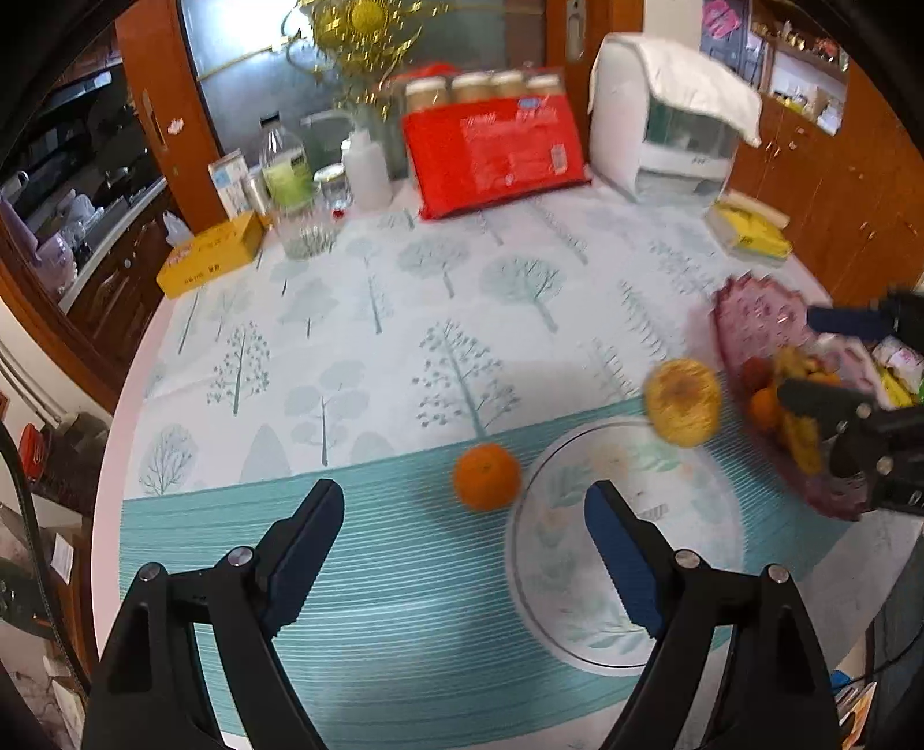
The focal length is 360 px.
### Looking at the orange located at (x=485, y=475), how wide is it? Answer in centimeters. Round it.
approximately 4 cm

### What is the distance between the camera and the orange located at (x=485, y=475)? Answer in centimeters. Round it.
approximately 22 cm

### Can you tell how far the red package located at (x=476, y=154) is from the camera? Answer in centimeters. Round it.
approximately 39 cm

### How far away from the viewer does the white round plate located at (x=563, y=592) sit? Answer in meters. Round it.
approximately 0.21 m

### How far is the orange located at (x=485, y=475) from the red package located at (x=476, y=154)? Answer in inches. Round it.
approximately 16 in

